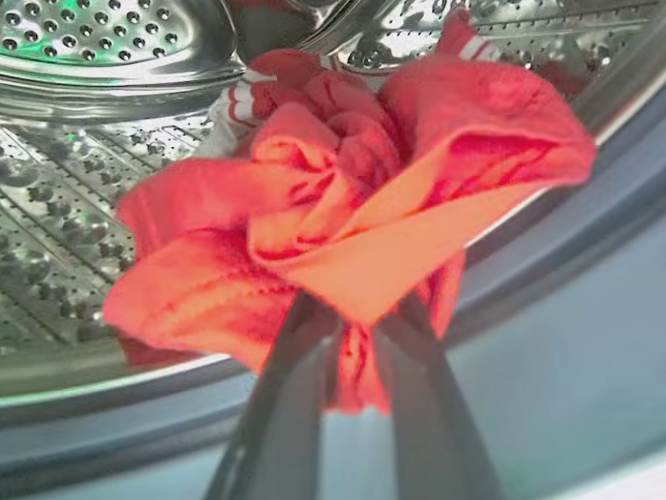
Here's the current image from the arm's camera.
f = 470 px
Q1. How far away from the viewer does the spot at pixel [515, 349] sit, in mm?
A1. 165 millimetres.

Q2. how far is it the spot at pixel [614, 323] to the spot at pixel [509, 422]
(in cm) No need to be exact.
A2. 5 centimetres.

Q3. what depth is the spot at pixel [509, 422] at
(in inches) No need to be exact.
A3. 6 inches.

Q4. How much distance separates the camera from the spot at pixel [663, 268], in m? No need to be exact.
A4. 0.14 metres.

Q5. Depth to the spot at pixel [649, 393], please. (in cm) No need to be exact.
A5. 13 centimetres.

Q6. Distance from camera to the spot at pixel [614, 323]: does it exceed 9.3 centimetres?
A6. Yes.

